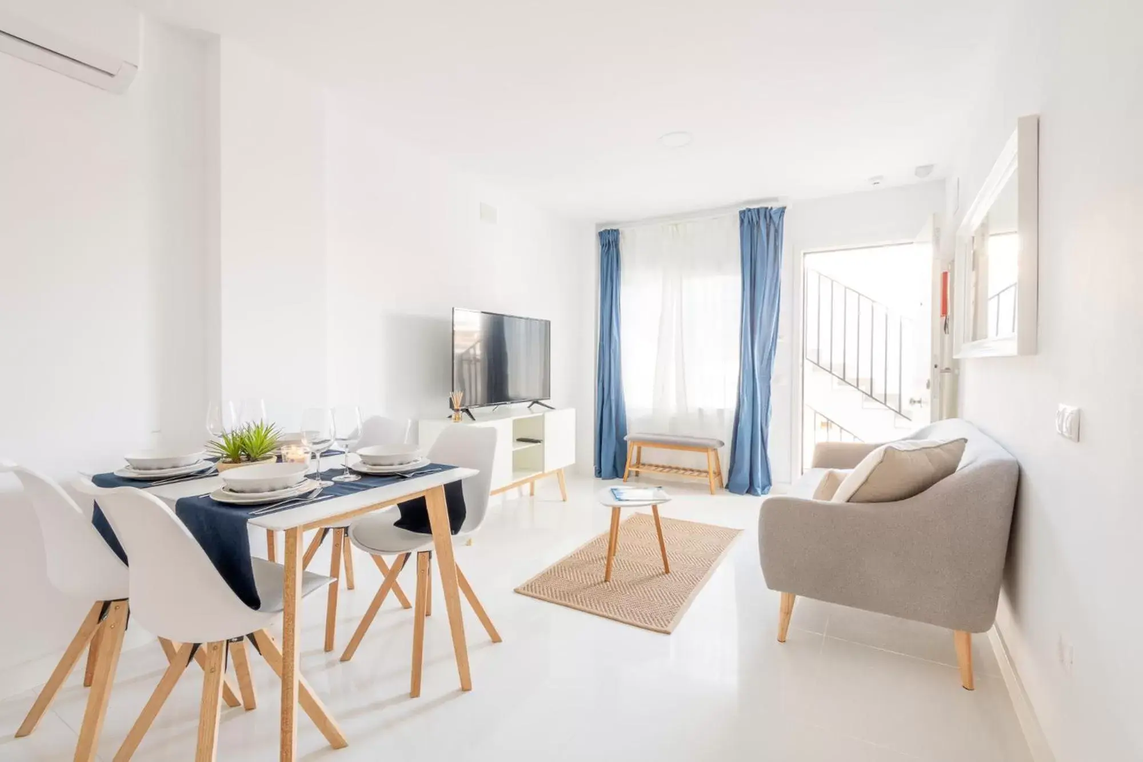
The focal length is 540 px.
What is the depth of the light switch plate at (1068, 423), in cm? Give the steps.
Endpoints: (1069, 405), (1067, 439)
Actual span ~ 8.7 cm
Span in the image = sqrt((1069 - 1067)**2 + (439 - 405)**2) = 34 px
Depth = focal length * actual span / span in the image = 540 * 8.7 / 34 = 138.2 cm
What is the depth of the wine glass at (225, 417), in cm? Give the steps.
Endpoints: (211, 401), (211, 438)
Actual span ~ 13.9 cm
Span in the image = 438 - 401 = 37 px
Depth = focal length * actual span / span in the image = 540 * 13.9 / 37 = 202.9 cm
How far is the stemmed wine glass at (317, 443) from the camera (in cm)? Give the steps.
Endpoints: (319, 407), (319, 473)
Actual span ~ 26.5 cm
Span in the image = 473 - 407 = 66 px
Depth = focal length * actual span / span in the image = 540 * 26.5 / 66 = 216.8 cm
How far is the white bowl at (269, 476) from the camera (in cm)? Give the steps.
Endpoints: (221, 477), (307, 470)
Actual span ~ 25.3 cm
Span in the image = sqrt((307 - 221)**2 + (477 - 470)**2) = 86 px
Depth = focal length * actual span / span in the image = 540 * 25.3 / 86 = 158.9 cm
